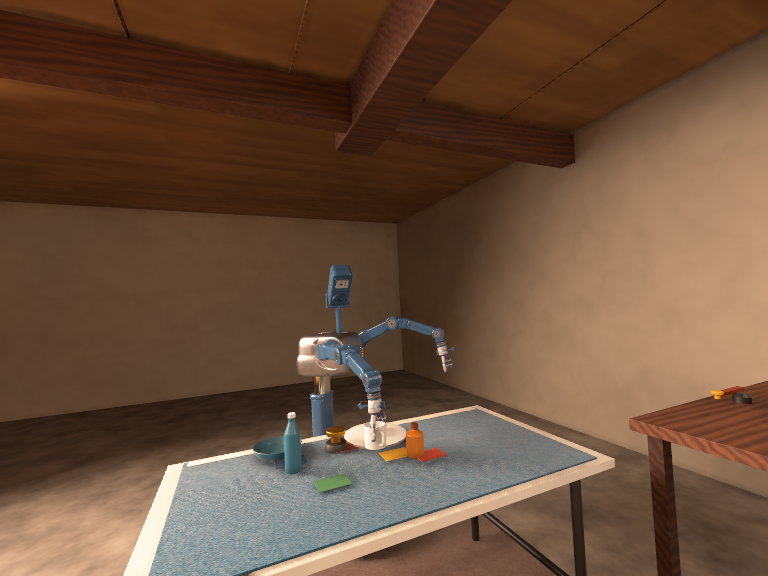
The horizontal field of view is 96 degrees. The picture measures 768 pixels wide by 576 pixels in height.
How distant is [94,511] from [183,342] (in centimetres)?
366.1

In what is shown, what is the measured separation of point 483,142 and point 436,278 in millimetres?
3276

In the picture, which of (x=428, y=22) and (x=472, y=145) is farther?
(x=472, y=145)

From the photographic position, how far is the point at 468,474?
4.505 ft

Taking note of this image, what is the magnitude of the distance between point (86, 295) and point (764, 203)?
7.973 meters

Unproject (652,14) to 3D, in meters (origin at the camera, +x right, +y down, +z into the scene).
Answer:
(1.697, -1.729, 2.199)

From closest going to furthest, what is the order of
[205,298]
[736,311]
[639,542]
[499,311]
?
1. [639,542]
2. [736,311]
3. [499,311]
4. [205,298]

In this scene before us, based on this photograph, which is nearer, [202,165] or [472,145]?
[472,145]

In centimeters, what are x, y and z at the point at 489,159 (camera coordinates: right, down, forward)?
(133.0, -162.0, 438.6)

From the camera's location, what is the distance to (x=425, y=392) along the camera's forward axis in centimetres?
561.6

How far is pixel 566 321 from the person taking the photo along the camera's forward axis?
12.651ft

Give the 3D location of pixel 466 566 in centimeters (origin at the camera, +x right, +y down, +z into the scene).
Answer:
(45.3, 152.8, 190.9)

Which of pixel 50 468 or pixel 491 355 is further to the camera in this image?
pixel 491 355

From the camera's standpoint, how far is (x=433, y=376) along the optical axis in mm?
6453

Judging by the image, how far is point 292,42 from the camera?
90.60 inches

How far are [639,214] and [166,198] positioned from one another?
20.032 ft

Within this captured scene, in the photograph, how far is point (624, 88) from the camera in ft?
9.792

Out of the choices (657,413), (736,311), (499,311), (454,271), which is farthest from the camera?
(454,271)

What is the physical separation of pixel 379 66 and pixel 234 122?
68.23 inches

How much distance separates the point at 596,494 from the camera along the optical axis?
100.68 inches

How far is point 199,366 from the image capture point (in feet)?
19.854

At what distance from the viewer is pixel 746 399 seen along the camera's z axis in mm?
1682

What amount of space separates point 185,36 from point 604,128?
3.634 metres
